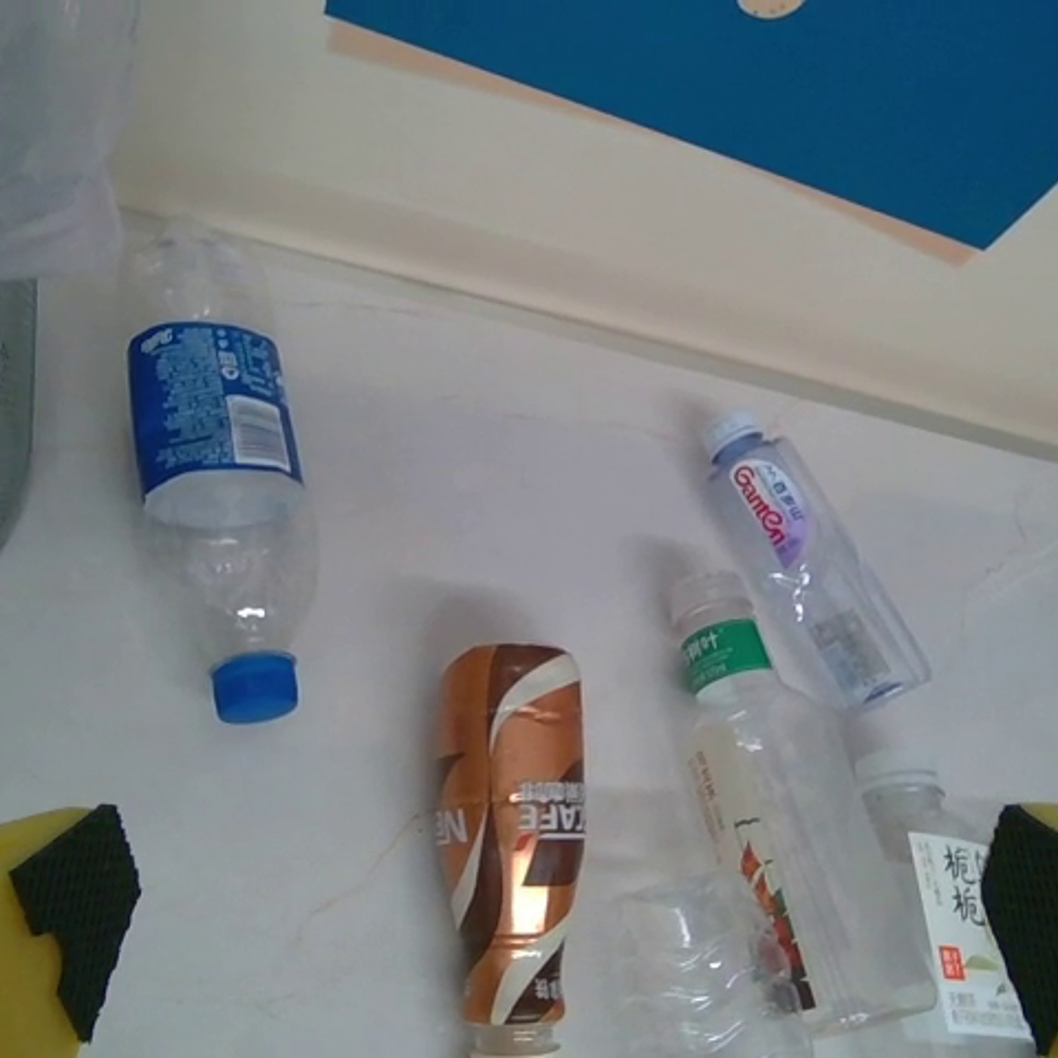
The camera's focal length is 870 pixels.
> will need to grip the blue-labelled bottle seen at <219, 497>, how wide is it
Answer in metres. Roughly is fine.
About 0.07 m, judging by the image.
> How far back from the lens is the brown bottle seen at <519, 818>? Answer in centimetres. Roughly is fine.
Approximately 32 cm.
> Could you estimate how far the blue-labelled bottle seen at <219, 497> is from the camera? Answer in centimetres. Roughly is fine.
Roughly 34 cm.
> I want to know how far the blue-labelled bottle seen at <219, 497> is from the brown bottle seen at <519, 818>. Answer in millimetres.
It's about 171 mm.
